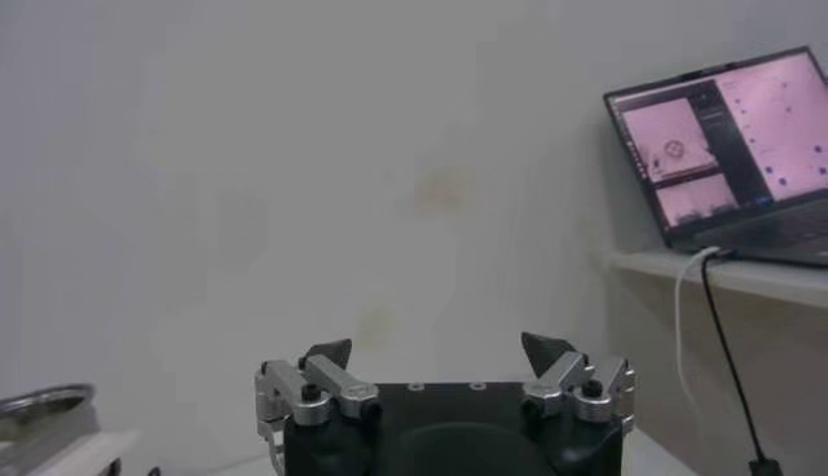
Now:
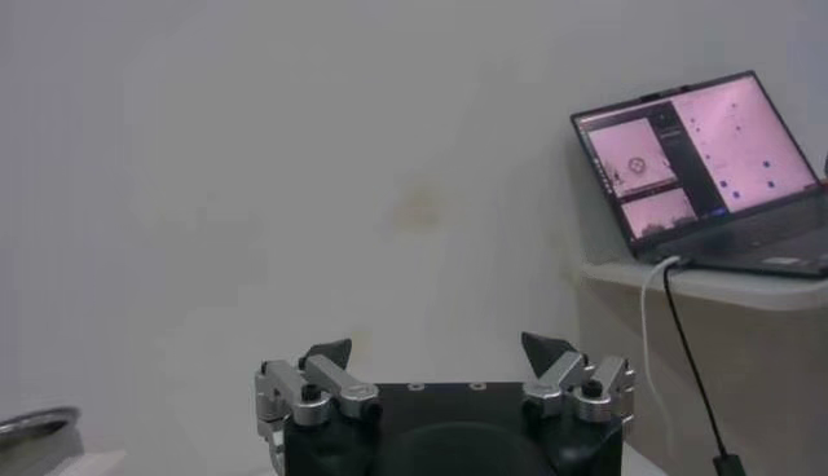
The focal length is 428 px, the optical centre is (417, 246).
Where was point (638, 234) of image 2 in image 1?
[673, 223]
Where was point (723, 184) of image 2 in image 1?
[769, 170]
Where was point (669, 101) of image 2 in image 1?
[712, 80]
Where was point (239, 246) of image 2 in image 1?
[257, 226]
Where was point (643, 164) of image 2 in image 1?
[681, 148]
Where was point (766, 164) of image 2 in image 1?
[817, 150]
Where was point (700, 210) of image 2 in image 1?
[742, 197]
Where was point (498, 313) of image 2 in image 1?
[521, 301]
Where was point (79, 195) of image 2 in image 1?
[98, 172]
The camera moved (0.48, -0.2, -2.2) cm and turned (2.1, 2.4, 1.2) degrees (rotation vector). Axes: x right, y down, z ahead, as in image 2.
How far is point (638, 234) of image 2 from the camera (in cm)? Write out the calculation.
Match in image 1: (673, 223)
Lens distortion: small
Corrected for the turn = (673, 223) rotated by (-2.1, -2.4, -1.2) degrees = (649, 234)
Shift in x = 649 - 638 = 11 px
Pixels from centre = 649 - 417 = 232 px
Depth = (focal length · move right - pixels from centre · move ahead) / shift = (428 · 0.48 - 232 · (-2.2)) / 11 = (205.44 - (-510.4)) / 11 = 715.84 / 11 = 65.1 cm
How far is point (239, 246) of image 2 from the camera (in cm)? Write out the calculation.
Match in image 1: (257, 226)
Lens distortion: small
Corrected for the turn = (257, 226) rotated by (-2.1, -2.4, -1.2) degrees = (236, 245)
Shift in x = 236 - 239 = -3 px, too small to triangulate
Estimated depth ≈ 64.6 cm
